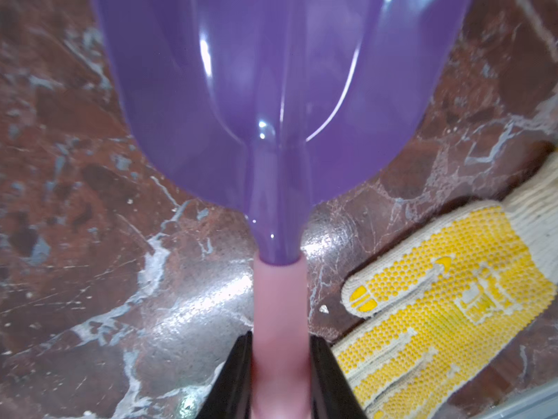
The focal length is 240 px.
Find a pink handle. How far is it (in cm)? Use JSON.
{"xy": [281, 341], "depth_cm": 7.5}
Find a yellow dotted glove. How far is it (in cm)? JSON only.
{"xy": [453, 292], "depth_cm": 15.8}
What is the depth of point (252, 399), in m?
0.078
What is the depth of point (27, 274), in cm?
13.7
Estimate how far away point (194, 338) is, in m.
0.162
